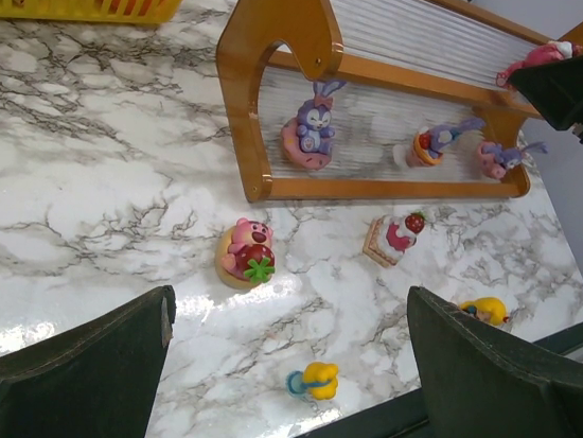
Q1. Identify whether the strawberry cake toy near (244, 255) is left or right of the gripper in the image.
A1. left

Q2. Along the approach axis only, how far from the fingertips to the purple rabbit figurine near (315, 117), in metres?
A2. 0.288

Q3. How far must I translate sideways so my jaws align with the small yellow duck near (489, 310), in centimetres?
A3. right by 22.4

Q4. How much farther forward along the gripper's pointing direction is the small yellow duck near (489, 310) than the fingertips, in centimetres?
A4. 17.4

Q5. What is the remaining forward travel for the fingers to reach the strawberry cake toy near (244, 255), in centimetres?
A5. 13.6

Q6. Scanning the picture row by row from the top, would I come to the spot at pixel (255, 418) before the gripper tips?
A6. no

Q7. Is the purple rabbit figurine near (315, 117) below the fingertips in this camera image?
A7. no

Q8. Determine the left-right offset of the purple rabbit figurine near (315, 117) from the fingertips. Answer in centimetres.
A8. right by 1.5

